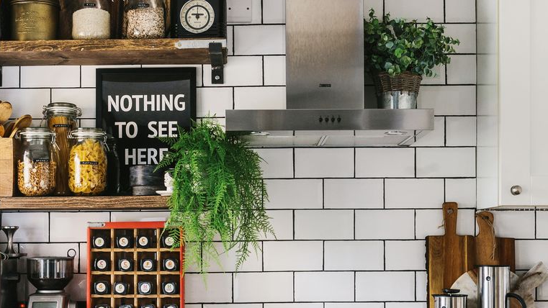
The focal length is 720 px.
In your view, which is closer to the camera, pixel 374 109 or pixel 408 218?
pixel 374 109

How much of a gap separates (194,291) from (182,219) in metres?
0.48

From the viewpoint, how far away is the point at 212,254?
2.61m

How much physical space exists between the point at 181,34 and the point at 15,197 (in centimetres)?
85

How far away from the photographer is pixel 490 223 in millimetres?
2862

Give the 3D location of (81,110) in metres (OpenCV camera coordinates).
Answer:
(-0.76, -0.17, 2.81)

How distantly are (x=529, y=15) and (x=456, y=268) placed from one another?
0.96 meters

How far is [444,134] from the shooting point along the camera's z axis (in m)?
2.92

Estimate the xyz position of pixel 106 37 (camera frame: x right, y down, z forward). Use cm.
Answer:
(-62, -43, 265)

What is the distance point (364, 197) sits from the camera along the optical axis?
287 cm

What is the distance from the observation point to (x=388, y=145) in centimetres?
288

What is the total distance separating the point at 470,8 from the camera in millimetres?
2957

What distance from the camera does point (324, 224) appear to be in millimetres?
2846

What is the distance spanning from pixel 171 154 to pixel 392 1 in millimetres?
1120

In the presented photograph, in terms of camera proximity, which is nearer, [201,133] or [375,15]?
[201,133]

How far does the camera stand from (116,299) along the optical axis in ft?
8.40

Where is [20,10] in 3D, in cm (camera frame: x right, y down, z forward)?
(-93, -53, 261)

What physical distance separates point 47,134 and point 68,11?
0.57 m

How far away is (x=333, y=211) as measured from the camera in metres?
2.86

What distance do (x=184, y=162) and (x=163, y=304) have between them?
1.78 feet
